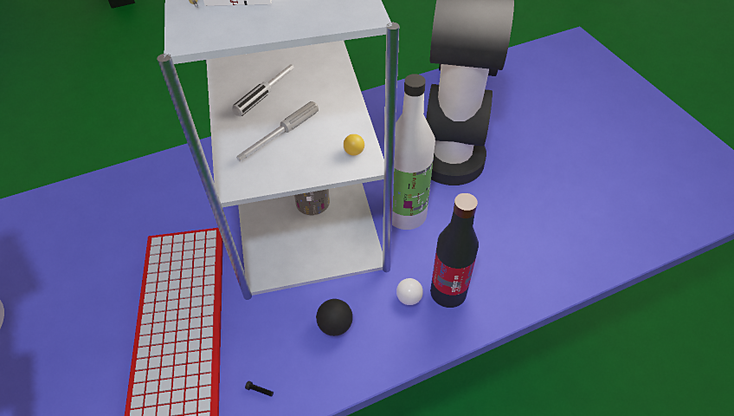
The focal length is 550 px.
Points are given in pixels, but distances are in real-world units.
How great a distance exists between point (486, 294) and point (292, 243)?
13.52 inches

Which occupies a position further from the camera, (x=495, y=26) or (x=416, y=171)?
(x=416, y=171)

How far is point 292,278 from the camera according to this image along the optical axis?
0.92 meters

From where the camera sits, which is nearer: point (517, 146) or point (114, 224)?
point (114, 224)

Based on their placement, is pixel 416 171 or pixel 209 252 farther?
pixel 209 252

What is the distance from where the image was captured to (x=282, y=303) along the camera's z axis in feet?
2.96

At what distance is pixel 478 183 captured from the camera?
1063 millimetres

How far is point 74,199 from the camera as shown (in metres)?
1.05

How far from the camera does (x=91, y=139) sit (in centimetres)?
212.1

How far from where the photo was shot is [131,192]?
1059mm

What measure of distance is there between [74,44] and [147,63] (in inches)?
15.79

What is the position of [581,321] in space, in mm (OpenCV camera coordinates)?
(623, 331, 1606)

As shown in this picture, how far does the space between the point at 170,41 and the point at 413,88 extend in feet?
1.11

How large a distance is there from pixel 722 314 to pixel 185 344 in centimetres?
153.1

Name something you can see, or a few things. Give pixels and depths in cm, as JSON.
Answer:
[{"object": "ball", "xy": [353, 144], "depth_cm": 75.9}, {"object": "bottle", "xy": [455, 255], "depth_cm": 78.3}, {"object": "keyboard", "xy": [178, 327], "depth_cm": 85.9}, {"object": "screwdriver", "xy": [258, 94], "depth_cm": 84.5}]

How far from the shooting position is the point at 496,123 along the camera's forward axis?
1.17m

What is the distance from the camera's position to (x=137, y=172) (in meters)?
1.09

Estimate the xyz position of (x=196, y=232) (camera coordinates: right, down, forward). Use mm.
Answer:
(-300, 44, 975)
